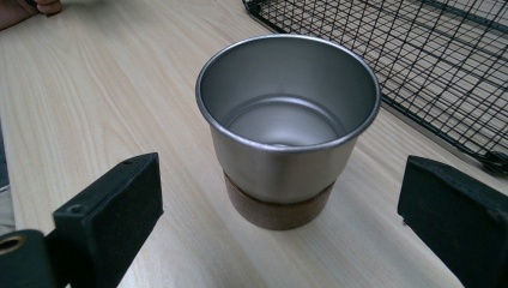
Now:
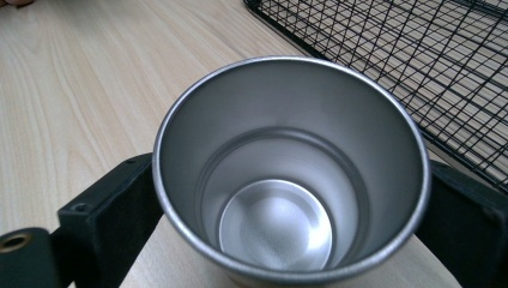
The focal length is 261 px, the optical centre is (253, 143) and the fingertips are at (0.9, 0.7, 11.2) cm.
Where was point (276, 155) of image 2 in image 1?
[276, 119]
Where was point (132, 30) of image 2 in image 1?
[149, 33]
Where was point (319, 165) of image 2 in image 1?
[308, 124]
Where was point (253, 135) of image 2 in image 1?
[260, 100]
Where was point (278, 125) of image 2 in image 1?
[279, 92]
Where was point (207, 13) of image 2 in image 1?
[214, 19]
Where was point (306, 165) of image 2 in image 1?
[298, 126]
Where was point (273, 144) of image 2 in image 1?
[275, 110]
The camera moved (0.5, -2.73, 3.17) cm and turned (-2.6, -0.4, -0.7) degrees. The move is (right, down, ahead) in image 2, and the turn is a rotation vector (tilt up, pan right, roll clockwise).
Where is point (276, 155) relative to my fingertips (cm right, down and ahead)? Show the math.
Match in image 1: (276, 119)
Lens distortion: small
Without the rotation = (276, 119) rotated by (2.6, 0.4, 0.7) degrees = (278, 107)
Shift in y = 107 − 155 = -48 px
Pixels from centre = 107 − 143 = -36 px
Depth = (focal length × move down − pixels from centre × move ahead) ÷ shift = (261 × (-2.73) − (-36) × 3.17) ÷ (-48) = (-712.53 − (-114.12)) ÷ (-48) = -598.41 ÷ (-48) = 12.5 cm
Right of the camera = (x − centre x) × depth ÷ focal length = (276 − 253) × 12.5 ÷ 261 = 1.1 cm
Down from the camera = (y − centre y) × depth ÷ focal length = (155 − 143) × 12.5 ÷ 261 = 0.6 cm
From the fingertips = (right, down, depth) − fingertips = (1.1, 0.6, 12.5) − (0.9, 0.7, 11.2) = (0.2, -0.1, 1.3) cm
Between the fingers? maybe
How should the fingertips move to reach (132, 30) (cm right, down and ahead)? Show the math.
Match in image 1: (149, 33)
Lens distortion: small, but the shift is too small to rely on once the turn is undone
Estimated depth ≈ 26.7 cm
Right of the camera ≈ -12.5 cm
Down from the camera ≈ -11.7 cm
From the fingertips = (right, down, depth) − fingertips = (-12.5, -11.7, 26.7) − (0.9, 0.7, 11.2) = (-13.4, -12.4, 15.5) cm
Between the fingers? no
